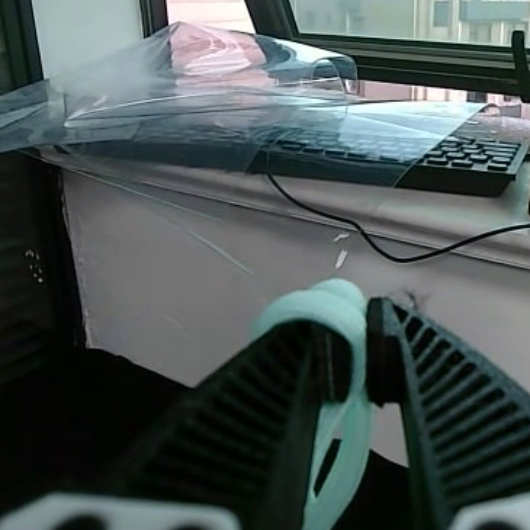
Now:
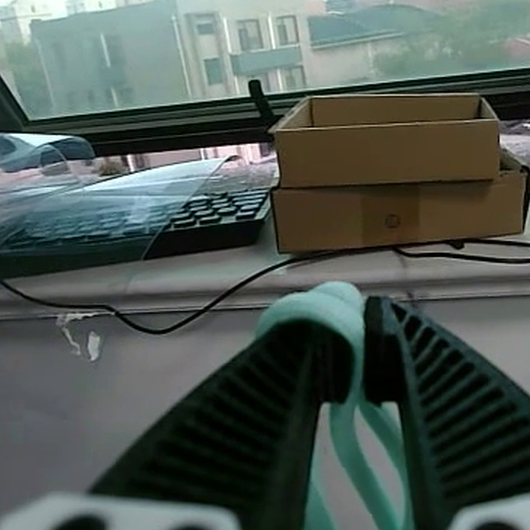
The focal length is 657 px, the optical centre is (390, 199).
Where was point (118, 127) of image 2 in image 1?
[379, 53]
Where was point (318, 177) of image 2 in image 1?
out of view
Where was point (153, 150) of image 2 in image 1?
[406, 81]
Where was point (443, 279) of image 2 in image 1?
out of view
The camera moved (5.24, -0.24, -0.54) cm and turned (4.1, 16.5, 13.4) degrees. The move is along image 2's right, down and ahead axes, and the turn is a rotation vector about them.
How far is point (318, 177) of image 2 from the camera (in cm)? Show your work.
Same point in image 1: out of view, so can't triangulate
Depth by eye ≈ 52.5 cm
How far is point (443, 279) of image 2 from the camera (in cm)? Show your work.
Same point in image 1: out of view, so can't triangulate
Depth by eye ≈ 51.4 cm
